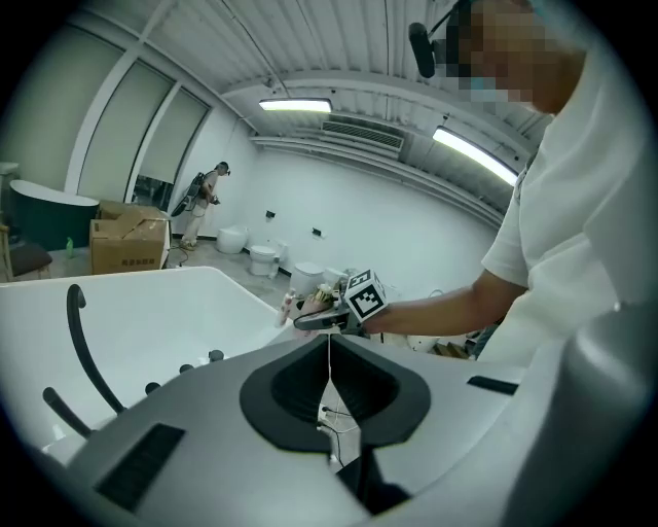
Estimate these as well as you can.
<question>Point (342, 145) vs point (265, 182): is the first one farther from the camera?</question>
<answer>Nope</answer>
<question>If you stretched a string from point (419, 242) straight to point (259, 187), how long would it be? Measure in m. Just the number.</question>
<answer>3.42</answer>
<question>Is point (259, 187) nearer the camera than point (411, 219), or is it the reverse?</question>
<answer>point (411, 219)</answer>
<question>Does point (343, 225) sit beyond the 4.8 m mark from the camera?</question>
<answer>Nope</answer>
